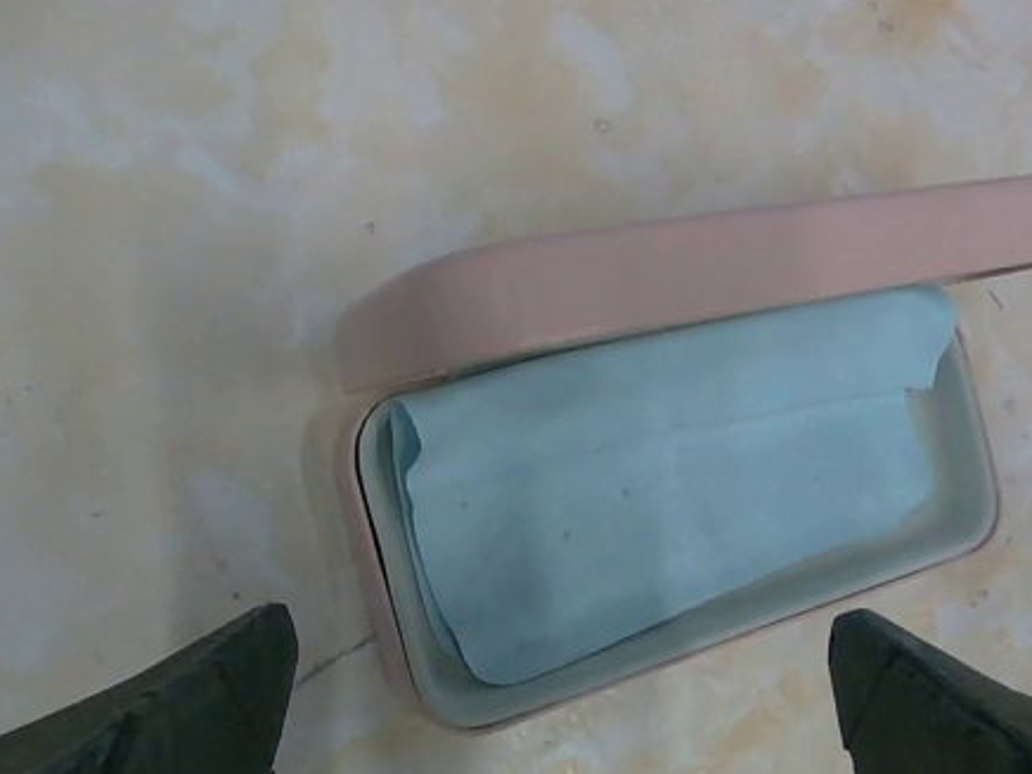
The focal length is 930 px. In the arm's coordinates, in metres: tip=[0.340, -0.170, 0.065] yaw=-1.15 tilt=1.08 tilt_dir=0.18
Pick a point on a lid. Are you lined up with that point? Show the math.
Lid: pixel (505, 301)
Spot straight below the gripper: (478, 640)
Error right in the image ≈ -0.023 m (measured parallel to the ground, though from here the point appears right of the landing spot)
Error up in the image ≈ 0.040 m
Image right, in the arm's axes = (cos(yaw), sin(yaw)) = (cos(-1.15), sin(-1.15)) = (0.408, -0.913)
Image up, in the arm's axes = (-sin(yaw), cos(yaw)) = (0.913, 0.408)
Move = error right × image right + error up × image up = -0.023 × (0.408, -0.913) + 0.040 × (0.913, 0.408) = (0.027, 0.037) m
Target = tip + move = (0.340, -0.170) + (0.027, 0.037) = (0.367, -0.133) m
Length of the move = √(0.027² + 0.037²) = 0.046 m
Lined up (within 0.02 m)? 0.046 ≥ 0.02, so no
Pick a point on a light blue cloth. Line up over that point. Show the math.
Light blue cloth: pixel (588, 491)
Spot straight below the gripper: (478, 640)
Error right in the image ≈ 0.026 m
Error up in the image ≈ 0.033 m
Image right, in the arm's axes = (cos(yaw), sin(yaw)) = (cos(-1.15), sin(-1.15)) = (0.408, -0.913)
Image up, in the arm's axes = (-sin(yaw), cos(yaw)) = (0.913, 0.408)
Move = error right × image right + error up × image up = 0.026 × (0.408, -0.913) + 0.033 × (0.913, 0.408) = (0.041, -0.010) m
Target = tip + move = (0.340, -0.170) + (0.041, -0.010) = (0.381, -0.180) m
Length of the move = √(0.041² + (-0.010)²) = 0.042 m
Lined up to begin with (within 0.02 m)? 0.042 ≥ 0.02, so no
